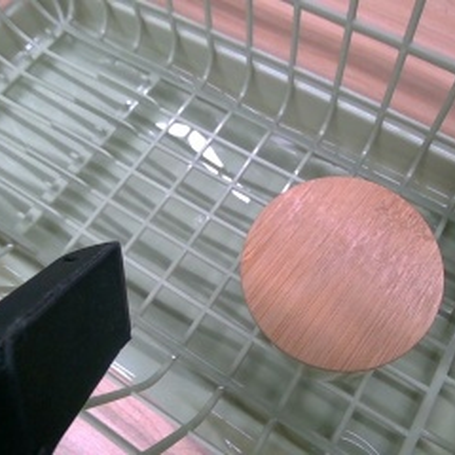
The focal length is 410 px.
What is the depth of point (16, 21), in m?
0.290
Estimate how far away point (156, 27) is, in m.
0.281
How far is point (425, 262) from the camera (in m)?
0.139
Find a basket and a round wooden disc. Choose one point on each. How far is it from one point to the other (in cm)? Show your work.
Basket: at (97, 122), depth ~ 27.9 cm
Round wooden disc: at (344, 260), depth ~ 14.0 cm
Difference across the image ~ 16.9 cm
Depth difference = 27.9 - 14.0 = 13.9 cm
Straight-line distance = sqrt(difference across the image**2 + depth difference**2) = sqrt(16.9**2 + 13.9**2) = 21.9 cm
